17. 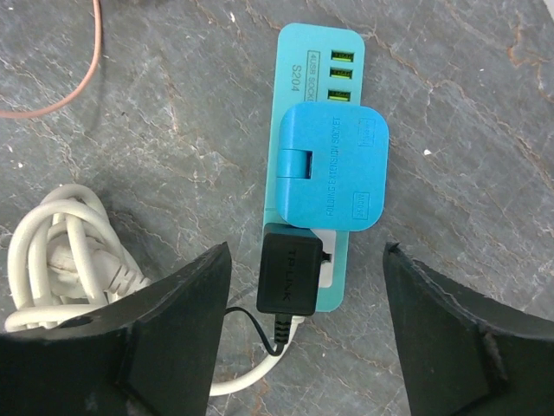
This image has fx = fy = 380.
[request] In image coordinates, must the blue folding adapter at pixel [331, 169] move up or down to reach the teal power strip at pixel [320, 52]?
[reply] up
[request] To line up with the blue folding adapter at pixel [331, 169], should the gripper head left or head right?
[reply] right
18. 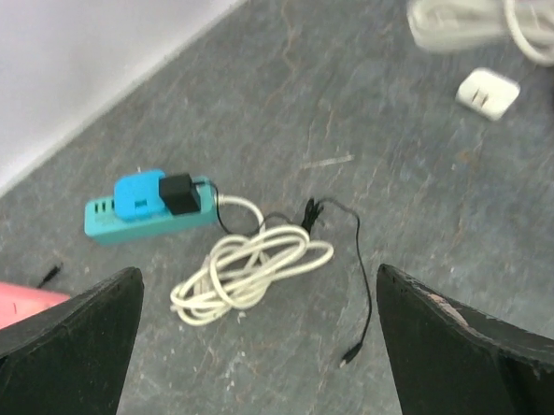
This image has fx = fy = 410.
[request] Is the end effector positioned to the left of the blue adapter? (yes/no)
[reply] No.
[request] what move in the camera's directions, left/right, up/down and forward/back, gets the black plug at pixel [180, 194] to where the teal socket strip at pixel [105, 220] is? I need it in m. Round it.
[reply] 0.10 to the left, 0.03 down, 0.05 forward
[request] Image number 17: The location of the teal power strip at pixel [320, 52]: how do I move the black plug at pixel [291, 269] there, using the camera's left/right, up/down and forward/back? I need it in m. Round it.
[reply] 0.01 to the right, 0.11 up, 0.04 forward
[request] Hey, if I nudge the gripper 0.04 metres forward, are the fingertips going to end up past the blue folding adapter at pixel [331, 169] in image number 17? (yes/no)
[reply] No.
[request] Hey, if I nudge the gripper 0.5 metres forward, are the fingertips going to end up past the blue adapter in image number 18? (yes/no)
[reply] Yes.
